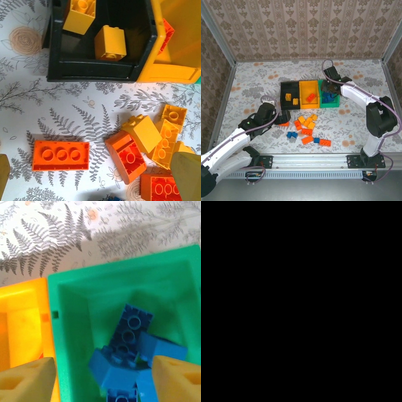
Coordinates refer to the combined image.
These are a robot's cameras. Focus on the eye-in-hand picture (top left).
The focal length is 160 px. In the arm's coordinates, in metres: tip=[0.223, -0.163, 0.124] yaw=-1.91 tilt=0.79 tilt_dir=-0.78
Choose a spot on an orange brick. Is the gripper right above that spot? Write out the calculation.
Orange brick: at (61, 155)
Going straight down, the gripper lands at: (54, 151)
Error right in the picture ~ 0.008 m
Error up in the picture ~ -0.005 m
Picture right, in the arm's axes = (cos(yaw), sin(yaw)) = (cos(-1.91), sin(-1.91)) = (-0.333, -0.943)
Picture up, in the arm's axes = (-sin(yaw), cos(yaw)) = (0.943, -0.333)
Move = error right * picture right + error up * picture up = 0.008 * (-0.333, -0.943) + (-0.005) * (0.943, -0.333) = (-0.007, -0.006) m
Target = tip + move = (0.223, -0.163) + (-0.007, -0.006) = (0.216, -0.169) m
Length of the move = sqrt((-0.007)**2 + (-0.006)**2) = 0.009 m
Lined up (within 0.02 m)? 0.009 < 0.02, so yes
